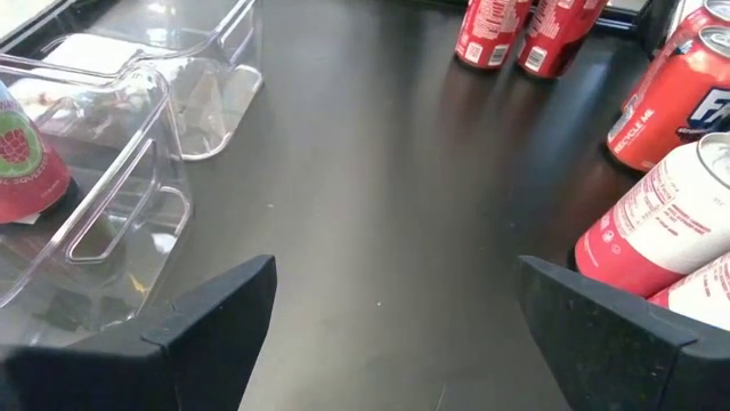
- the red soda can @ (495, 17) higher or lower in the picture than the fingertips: Higher.
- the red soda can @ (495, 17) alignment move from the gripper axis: 12.3 cm right / 11.5 cm up.
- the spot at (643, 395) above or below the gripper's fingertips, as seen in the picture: Below.
